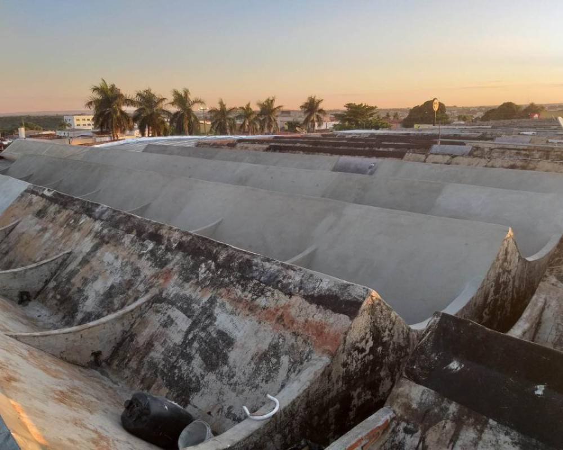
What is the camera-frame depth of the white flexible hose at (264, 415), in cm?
379.1
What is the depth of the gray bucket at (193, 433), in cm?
402.7
